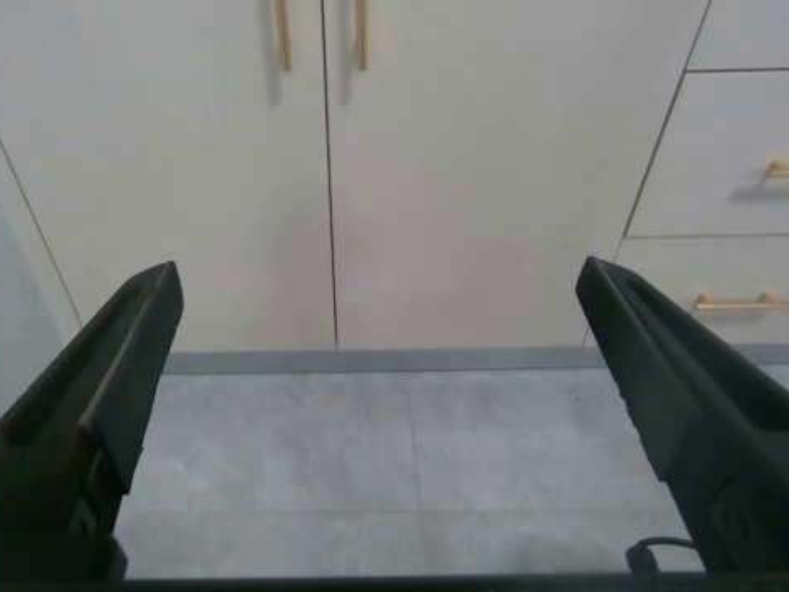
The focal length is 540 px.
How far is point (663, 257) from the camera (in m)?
0.802
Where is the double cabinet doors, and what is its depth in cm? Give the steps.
Position in the image: (313, 148)
Endpoints: (18, 175), (641, 175)
Span in pixels = 641 - 18 = 623 px
Actual span: about 82.1 cm
Distance from the camera = focal length * actual span / span in pixels = 540 * 82.1 / 623 = 71.2 cm
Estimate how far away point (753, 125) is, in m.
0.669
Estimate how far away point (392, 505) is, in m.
0.855
